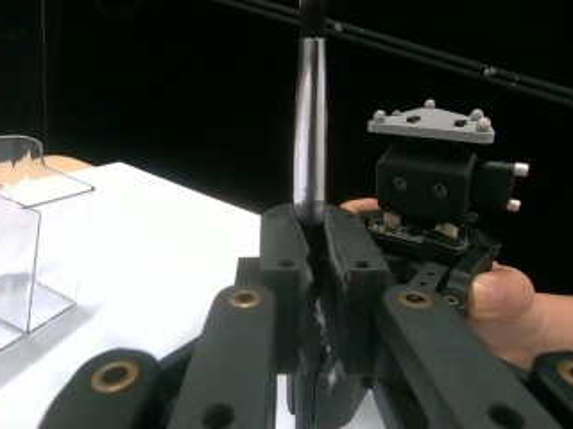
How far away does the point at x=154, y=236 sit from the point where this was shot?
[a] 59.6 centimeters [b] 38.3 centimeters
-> b
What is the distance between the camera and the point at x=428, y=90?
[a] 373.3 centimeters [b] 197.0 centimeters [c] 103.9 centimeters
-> c
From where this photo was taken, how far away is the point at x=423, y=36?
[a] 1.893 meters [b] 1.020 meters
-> b
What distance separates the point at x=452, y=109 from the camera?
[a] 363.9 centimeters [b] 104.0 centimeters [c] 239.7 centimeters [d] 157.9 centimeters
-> b
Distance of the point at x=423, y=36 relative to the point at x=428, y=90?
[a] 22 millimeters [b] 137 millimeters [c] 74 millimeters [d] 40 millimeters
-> b
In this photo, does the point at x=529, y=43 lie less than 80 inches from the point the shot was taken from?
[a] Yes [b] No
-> a
